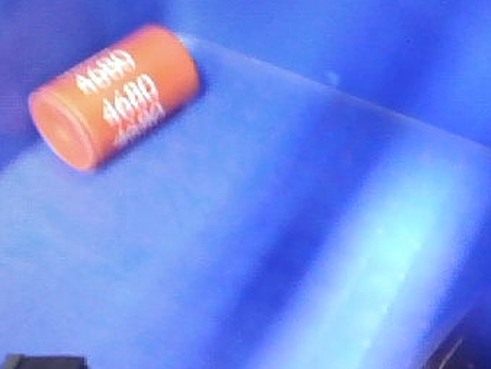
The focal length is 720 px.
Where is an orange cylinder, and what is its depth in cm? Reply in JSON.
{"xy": [111, 96], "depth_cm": 38.9}
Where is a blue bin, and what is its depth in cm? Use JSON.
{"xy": [315, 18], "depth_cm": 41.5}
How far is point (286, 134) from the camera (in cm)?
42.6
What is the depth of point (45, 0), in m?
0.373
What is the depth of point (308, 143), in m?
0.420
